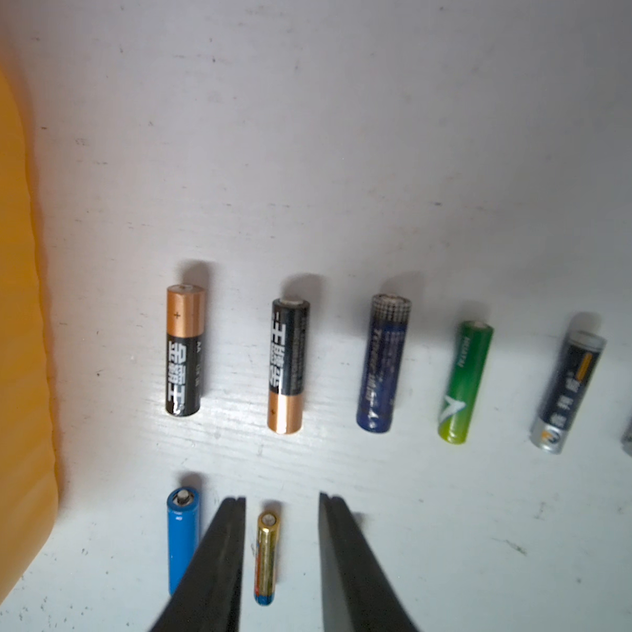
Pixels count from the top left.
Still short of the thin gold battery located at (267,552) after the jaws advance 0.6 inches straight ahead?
yes
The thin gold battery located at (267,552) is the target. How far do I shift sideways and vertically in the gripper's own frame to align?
0.2 inches to the left / 2.7 inches down
